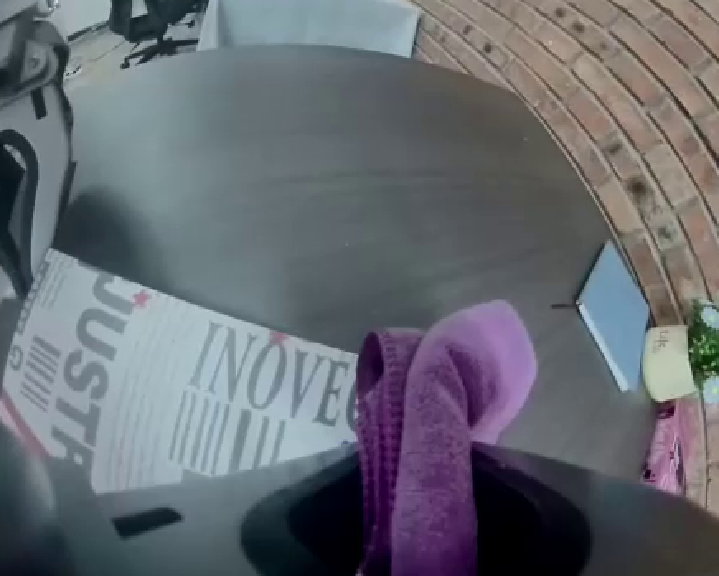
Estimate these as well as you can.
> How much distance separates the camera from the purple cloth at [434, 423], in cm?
6.5 cm from the camera.
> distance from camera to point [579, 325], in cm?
Its depth is about 20.7 cm.
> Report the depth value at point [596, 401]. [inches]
Depth: 6.8 in.
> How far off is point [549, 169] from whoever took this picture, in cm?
Roughly 32.5 cm.
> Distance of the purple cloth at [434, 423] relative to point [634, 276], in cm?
Around 54.3 cm.
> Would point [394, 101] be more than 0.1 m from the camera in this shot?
yes
